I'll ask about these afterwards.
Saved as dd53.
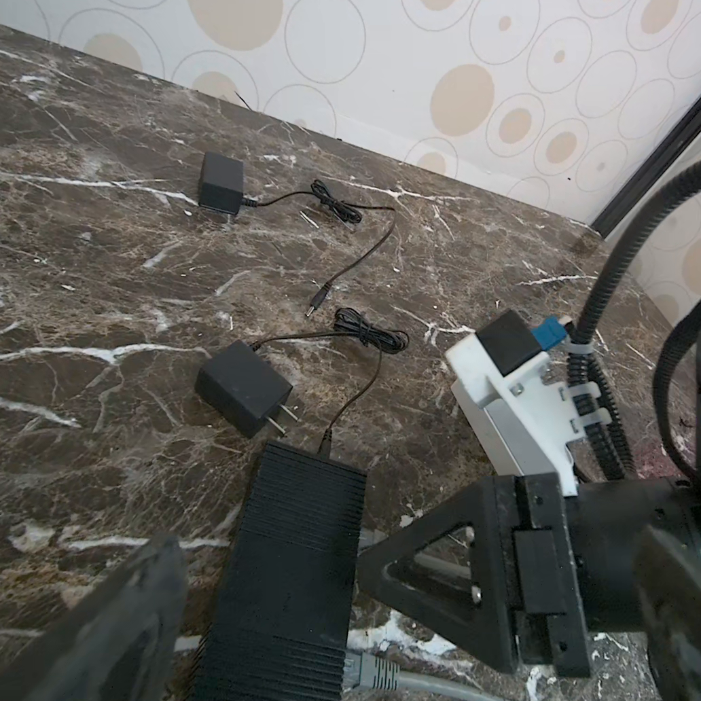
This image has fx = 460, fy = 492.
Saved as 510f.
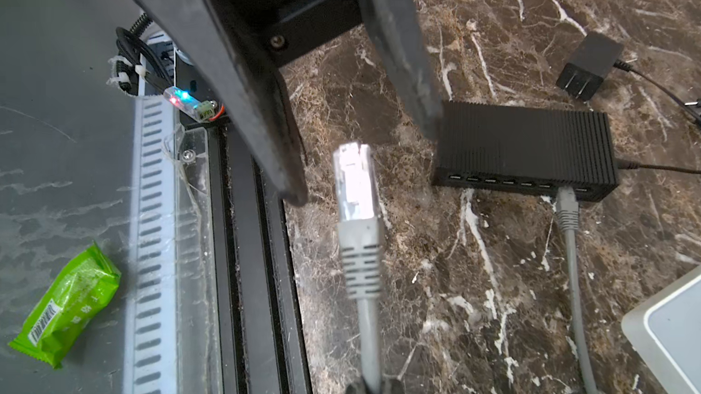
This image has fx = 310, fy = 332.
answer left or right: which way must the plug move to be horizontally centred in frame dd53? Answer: right
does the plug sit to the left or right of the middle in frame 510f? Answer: right
